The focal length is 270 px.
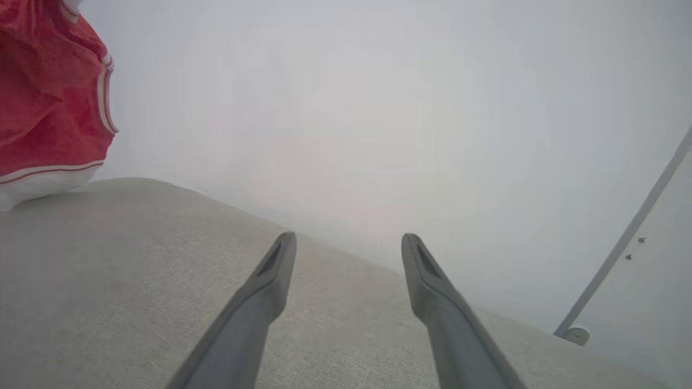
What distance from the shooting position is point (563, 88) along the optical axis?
0.391 metres

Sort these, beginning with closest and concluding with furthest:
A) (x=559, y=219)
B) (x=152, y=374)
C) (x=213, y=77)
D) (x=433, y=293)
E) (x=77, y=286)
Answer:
1. (x=433, y=293)
2. (x=152, y=374)
3. (x=77, y=286)
4. (x=559, y=219)
5. (x=213, y=77)

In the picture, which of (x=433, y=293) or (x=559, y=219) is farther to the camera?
(x=559, y=219)

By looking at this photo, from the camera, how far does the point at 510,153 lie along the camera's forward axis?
17.38 inches

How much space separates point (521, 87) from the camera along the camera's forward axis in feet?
1.345

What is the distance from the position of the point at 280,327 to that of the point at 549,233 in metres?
0.463

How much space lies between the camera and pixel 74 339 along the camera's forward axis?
0.218 metres

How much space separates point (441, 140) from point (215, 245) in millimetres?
404

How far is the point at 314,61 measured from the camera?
20.33 inches

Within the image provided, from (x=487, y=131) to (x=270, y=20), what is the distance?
462mm

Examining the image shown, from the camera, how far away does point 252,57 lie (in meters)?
0.563

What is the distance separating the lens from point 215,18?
565mm

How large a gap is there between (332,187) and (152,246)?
344 millimetres

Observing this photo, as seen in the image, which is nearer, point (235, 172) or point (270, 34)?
point (270, 34)

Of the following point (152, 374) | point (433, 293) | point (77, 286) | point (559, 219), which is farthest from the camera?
point (559, 219)

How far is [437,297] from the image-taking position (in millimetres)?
74

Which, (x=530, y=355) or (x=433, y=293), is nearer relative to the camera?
(x=433, y=293)

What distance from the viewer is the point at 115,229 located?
0.366 m

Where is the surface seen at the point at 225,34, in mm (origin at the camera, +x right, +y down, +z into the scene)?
(-257, -345, 569)

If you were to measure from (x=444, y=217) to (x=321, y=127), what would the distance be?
30.5 cm

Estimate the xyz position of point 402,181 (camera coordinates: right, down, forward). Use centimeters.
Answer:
(11.5, -2.4, 52.7)

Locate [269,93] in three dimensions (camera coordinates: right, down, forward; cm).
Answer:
(-16.1, -21.7, 57.6)

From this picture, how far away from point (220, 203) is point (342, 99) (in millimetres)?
307
